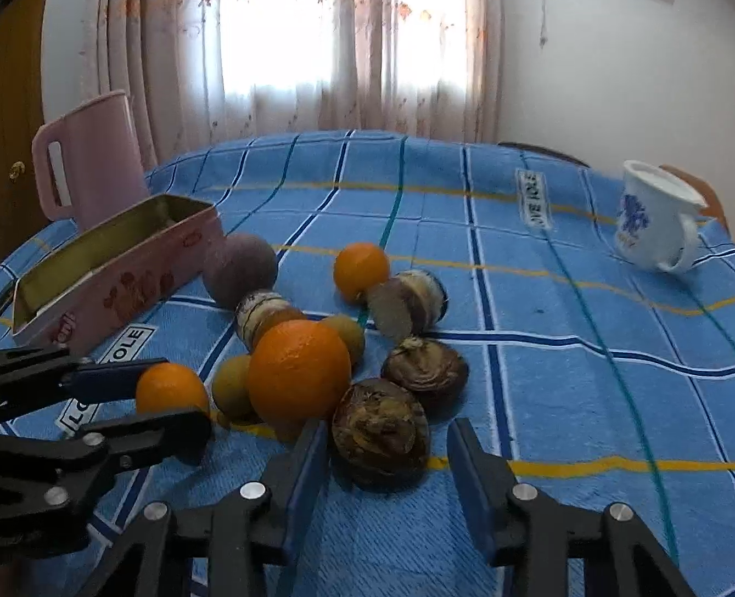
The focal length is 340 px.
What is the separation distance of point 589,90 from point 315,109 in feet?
5.96

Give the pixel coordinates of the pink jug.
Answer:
[88, 157]

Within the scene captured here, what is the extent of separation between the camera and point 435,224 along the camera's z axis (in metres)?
0.30

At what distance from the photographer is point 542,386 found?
145mm

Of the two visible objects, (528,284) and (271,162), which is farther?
(271,162)

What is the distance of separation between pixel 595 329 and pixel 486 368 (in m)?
0.09

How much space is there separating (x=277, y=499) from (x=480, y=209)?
33.5cm

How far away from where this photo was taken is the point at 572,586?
68 mm

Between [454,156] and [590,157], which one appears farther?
[590,157]

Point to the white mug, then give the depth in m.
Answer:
(656,220), 0.227 m

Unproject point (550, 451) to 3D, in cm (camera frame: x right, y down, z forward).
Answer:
(7.7, 6.3, 11.6)

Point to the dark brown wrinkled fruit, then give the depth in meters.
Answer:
(380, 434), 0.106 meters

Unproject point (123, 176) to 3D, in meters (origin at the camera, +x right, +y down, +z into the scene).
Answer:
(-0.377, -0.201, 0.397)

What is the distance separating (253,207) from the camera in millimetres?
366

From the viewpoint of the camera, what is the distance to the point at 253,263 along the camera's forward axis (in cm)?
18.7

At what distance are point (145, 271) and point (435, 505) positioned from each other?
237 millimetres

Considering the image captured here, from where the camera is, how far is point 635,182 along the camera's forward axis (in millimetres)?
233

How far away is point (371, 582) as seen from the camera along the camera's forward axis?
0.268 ft

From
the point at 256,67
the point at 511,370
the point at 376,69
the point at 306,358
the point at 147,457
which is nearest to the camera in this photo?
the point at 147,457

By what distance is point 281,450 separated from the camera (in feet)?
0.42
